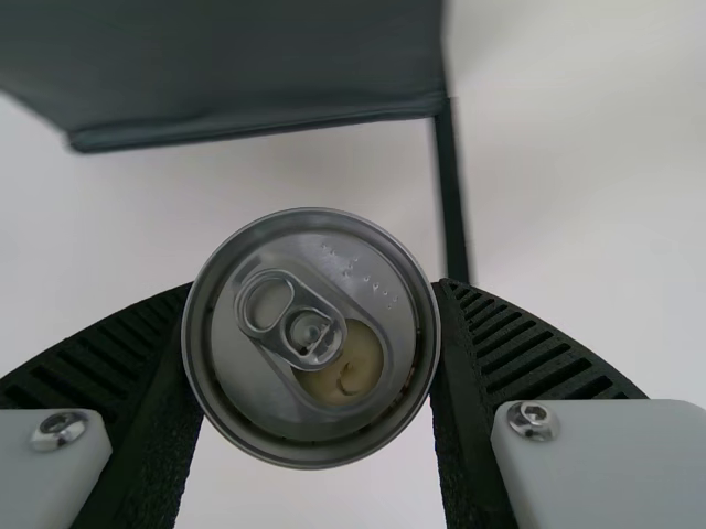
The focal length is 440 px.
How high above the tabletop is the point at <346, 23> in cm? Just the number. 9.0
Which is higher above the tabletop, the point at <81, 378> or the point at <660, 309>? point at <81, 378>
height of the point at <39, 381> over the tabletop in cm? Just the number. 22.3
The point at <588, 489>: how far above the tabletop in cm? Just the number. 23.3
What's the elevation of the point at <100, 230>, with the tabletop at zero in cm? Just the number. 0.0
